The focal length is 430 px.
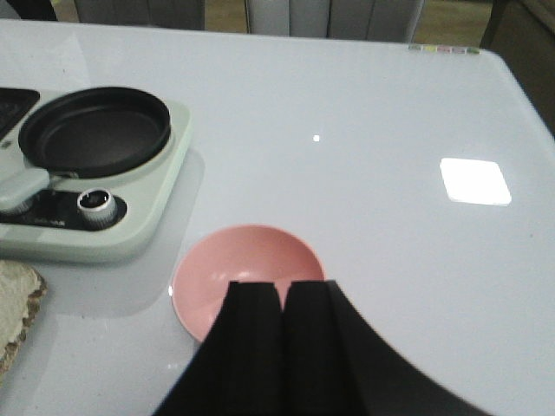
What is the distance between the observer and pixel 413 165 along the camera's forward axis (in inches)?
22.83

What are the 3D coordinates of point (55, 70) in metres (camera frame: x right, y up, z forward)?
(-0.366, 0.212, 0.718)

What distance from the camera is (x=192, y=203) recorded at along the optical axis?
515 millimetres

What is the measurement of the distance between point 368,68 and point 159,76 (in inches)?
14.35

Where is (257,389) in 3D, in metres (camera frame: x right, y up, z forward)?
(-0.003, -0.033, 0.073)

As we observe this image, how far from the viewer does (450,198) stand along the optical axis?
1.762ft

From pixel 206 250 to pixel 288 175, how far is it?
0.19 metres

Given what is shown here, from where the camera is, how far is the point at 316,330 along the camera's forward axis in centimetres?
9.3

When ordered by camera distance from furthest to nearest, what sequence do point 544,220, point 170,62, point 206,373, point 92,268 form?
point 170,62 > point 544,220 > point 92,268 > point 206,373

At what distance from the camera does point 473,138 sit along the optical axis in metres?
0.63

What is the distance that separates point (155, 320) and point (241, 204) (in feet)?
0.56

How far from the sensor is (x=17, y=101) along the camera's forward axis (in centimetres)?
55.4

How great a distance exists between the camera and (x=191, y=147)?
588 millimetres

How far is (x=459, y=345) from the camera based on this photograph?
401mm

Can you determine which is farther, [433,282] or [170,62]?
[170,62]

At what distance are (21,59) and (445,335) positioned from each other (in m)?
0.78

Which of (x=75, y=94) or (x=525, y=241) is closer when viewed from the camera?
(x=525, y=241)

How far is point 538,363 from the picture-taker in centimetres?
39.1

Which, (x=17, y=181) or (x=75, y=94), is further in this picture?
(x=75, y=94)

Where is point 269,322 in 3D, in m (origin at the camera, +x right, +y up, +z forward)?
(-0.001, -0.027, 0.094)

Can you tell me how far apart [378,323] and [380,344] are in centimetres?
35.3

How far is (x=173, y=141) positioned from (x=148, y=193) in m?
0.09

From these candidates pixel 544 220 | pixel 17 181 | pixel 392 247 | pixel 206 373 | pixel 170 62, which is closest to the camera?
pixel 206 373
